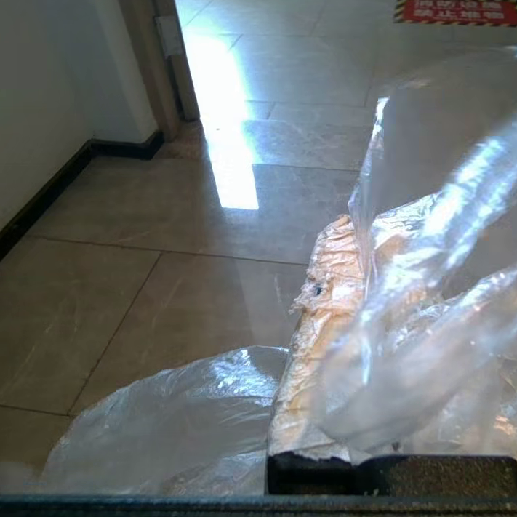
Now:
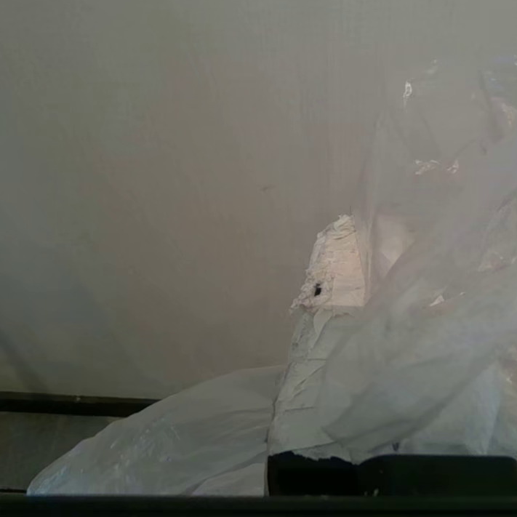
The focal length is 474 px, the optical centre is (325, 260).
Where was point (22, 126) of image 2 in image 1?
out of view
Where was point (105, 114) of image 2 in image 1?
out of view
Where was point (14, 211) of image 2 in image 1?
out of view
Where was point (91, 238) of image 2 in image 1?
out of view
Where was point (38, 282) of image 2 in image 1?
out of view
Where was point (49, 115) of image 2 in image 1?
out of view
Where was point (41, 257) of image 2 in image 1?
out of view
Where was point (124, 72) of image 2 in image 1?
out of view
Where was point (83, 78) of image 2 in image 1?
out of view
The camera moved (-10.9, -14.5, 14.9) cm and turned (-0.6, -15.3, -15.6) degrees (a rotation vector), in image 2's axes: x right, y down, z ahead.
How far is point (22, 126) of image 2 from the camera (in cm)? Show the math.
In image 1: out of view, so can't triangulate
Depth by eye ~ 41.3 cm
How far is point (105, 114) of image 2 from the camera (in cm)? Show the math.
In image 1: out of view, so can't triangulate
Depth by eye ~ 40.1 cm
